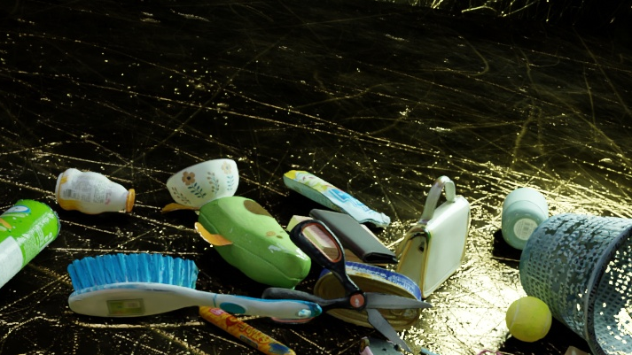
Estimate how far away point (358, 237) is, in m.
1.21
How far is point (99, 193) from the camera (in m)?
1.18
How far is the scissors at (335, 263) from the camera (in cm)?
107.0
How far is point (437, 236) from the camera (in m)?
1.20
